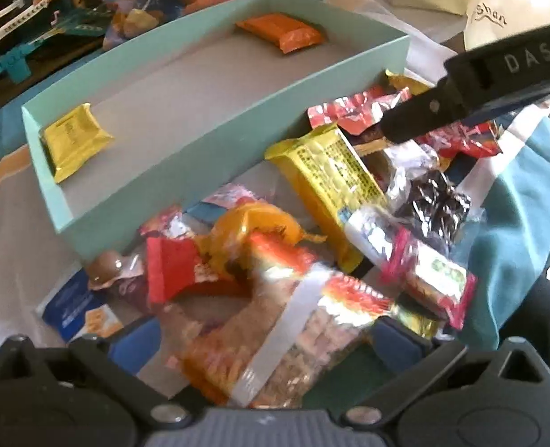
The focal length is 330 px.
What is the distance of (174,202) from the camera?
23.6cm

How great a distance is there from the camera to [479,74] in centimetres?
10.1

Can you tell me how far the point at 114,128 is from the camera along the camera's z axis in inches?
12.45

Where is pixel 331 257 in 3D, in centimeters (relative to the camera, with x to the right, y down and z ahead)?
(3.6, 2.1, 21.3)

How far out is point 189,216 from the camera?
0.809 feet

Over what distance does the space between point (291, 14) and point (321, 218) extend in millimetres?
366

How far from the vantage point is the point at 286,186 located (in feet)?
0.829

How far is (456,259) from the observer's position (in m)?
0.191

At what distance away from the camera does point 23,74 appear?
43.0 centimetres

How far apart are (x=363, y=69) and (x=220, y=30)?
23.5cm

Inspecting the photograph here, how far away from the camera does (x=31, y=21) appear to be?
44.1cm

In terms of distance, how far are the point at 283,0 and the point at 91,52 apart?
34.2cm

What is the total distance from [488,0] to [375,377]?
0.806 m

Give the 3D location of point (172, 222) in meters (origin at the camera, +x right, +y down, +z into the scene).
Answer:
(-0.072, -0.001, 0.226)

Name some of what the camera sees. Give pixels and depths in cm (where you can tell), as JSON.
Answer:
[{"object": "clear orange-printed packet", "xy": [284, 334]}, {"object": "orange packet", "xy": [282, 32], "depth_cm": 37.6}, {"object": "yellow packet", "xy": [75, 140], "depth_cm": 28.1}, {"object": "shallow mint-green box", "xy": [216, 138], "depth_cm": 22.5}]

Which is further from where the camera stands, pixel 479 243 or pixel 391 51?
pixel 391 51

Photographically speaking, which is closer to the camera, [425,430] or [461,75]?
[425,430]

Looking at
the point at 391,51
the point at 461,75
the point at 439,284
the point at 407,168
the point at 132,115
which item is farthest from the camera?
the point at 132,115
